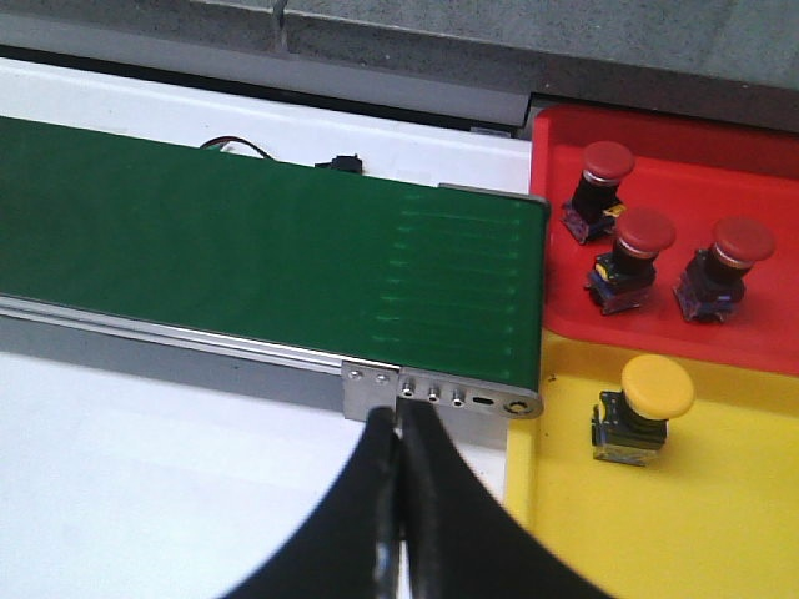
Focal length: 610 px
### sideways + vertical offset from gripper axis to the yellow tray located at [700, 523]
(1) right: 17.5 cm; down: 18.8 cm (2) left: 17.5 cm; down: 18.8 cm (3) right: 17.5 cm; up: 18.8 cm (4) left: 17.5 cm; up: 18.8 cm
(1)

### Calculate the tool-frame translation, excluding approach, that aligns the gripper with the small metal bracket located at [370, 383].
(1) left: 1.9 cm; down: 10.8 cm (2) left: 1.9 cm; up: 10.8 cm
(1)

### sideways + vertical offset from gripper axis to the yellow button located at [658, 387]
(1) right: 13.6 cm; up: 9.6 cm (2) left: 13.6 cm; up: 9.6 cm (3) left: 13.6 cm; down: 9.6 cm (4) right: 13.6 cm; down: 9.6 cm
(4)

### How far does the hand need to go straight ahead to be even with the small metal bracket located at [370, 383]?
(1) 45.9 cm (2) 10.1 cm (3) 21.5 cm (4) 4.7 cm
(3)

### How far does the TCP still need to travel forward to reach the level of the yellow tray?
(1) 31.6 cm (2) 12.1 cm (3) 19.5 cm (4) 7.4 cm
(3)

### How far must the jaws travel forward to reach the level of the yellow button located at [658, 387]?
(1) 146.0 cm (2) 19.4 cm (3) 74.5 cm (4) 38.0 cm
(2)

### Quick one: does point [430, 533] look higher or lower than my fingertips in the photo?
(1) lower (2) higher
(1)

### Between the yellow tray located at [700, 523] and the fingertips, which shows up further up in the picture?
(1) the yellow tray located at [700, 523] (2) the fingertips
(2)

